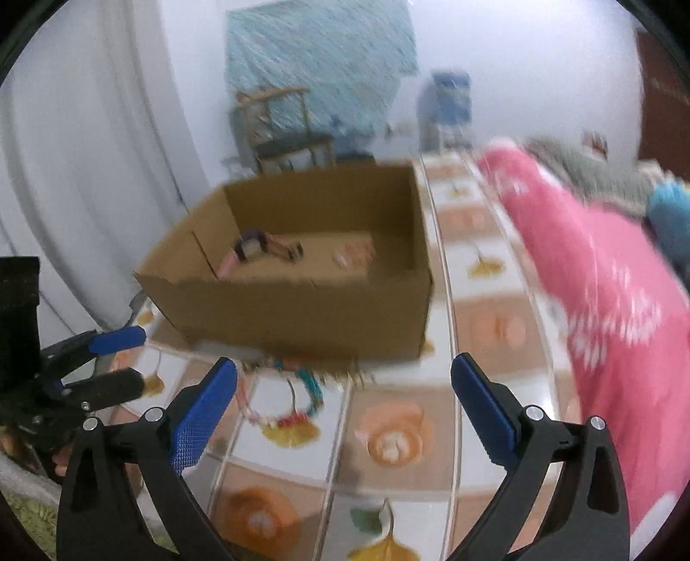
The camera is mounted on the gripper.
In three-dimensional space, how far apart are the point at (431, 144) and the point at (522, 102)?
808 millimeters.
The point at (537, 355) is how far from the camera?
198 millimeters.
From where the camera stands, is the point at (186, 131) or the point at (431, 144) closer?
The point at (186, 131).
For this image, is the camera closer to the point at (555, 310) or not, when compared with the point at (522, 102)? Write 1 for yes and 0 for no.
1
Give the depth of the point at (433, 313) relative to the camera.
274 millimeters.
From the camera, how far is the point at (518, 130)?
1346 millimeters.
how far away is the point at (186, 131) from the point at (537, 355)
1806 millimeters.
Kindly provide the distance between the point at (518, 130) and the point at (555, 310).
1873 millimeters.
